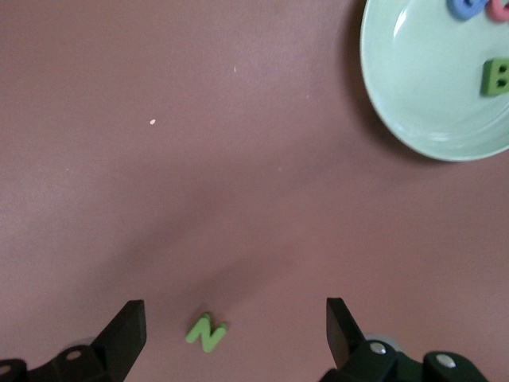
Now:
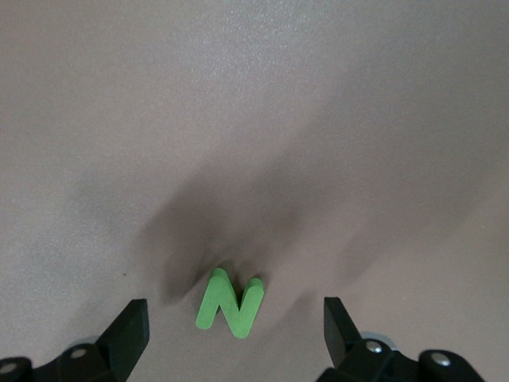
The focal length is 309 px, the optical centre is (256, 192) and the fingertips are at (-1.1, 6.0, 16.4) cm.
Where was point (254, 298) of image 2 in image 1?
[219, 334]
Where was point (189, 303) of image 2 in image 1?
[185, 326]
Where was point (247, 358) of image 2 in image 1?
[206, 363]
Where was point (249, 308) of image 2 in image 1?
[215, 338]
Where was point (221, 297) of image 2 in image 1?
[203, 328]
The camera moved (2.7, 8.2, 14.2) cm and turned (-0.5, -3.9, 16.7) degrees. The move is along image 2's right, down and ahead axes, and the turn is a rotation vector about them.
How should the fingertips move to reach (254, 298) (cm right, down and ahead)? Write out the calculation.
In image 1: (219, 334)
Lens distortion: small
Without the rotation = (219, 334) rotated by (0.5, 3.9, -16.7) degrees = (282, 332)
Parallax in y = 332 − 298 = 34 px
Pixels from centre = 332 − 192 = 140 px
Depth = (focal length × move down − pixels from centre × move ahead) ÷ parallax = (309 × 8.2 − 140 × 14.2) ÷ 34 = (2533.8 − 1988) ÷ 34 = 545.8 ÷ 34 = 16.1 cm
Right of the camera = (x − centre x) × depth ÷ focal length = (254 − 256) × 16.1 ÷ 309 = -0.1 cm
Down from the camera = (y − centre y) × depth ÷ focal length = (298 − 192) × 16.1 ÷ 309 = 5.5 cm
Offset = (right, down, depth) − fingertips = (-0.1, 5.5, 16.1) − (-1.1, 6.0, 16.4) = (1.0, -0.5, -0.3) cm
Between the fingers? yes
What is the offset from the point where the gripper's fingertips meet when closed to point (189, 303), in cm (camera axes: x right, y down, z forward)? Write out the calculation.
In image 1: (185, 326)
Lens distortion: small
Without the rotation = (185, 326) rotated by (0.5, 3.9, -16.7) degrees = (247, 333)
Parallax in x = 247 − 189 = 58 px
Pixels from centre = 247 − 256 = -9 px
Depth = (focal length × move right − pixels from centre × move ahead) ÷ parallax = (309 × 2.7 − (-9) × 14.2) ÷ 58 = (834.3 − (-127.8)) ÷ 58 = 962.1 ÷ 58 = 16.6 cm
Right of the camera = (x − centre x) × depth ÷ focal length = (189 − 256) × 16.6 ÷ 309 = -3.6 cm
Down from the camera = (y − centre y) × depth ÷ focal length = (303 − 192) × 16.6 ÷ 309 = 6.0 cm
Offset = (right, down, depth) − fingertips = (-3.6, 6.0, 16.6) − (-1.1, 6.0, 16.4) = (-2.5, 0.0, 0.2) cm
Between the fingers? maybe
